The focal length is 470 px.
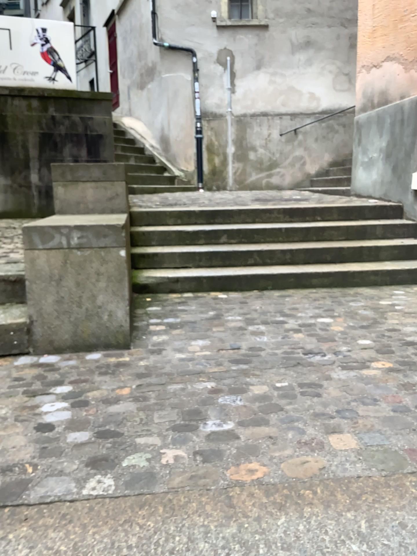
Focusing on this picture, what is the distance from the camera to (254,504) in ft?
4.11

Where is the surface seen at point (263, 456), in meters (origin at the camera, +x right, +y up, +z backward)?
(0.17, -0.58, -1.47)

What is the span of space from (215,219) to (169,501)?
11.3ft

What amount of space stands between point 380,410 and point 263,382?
0.49m

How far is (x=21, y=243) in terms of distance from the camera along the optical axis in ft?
7.64

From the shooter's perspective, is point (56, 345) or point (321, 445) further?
point (56, 345)

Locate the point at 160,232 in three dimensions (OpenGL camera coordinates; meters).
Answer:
(-0.43, 0.36, -4.27)

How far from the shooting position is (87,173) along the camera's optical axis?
10.6 ft

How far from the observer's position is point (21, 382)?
2039mm

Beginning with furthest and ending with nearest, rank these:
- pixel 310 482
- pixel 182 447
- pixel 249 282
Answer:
pixel 249 282 → pixel 182 447 → pixel 310 482

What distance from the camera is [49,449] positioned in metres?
1.52

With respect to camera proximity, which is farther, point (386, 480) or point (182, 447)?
point (182, 447)

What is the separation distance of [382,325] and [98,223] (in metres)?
1.73

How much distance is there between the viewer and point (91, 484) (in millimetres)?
1344

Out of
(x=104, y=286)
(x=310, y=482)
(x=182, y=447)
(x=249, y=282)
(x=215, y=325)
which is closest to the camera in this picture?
(x=310, y=482)

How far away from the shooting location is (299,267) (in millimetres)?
4004

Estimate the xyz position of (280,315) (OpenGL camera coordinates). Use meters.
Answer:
(0.47, -0.28, -3.05)

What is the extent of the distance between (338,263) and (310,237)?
46 cm

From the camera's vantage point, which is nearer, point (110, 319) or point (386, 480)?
point (386, 480)

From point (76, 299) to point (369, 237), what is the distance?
298 cm

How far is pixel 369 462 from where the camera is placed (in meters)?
1.43

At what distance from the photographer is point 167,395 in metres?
1.90

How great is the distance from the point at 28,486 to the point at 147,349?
1133 mm
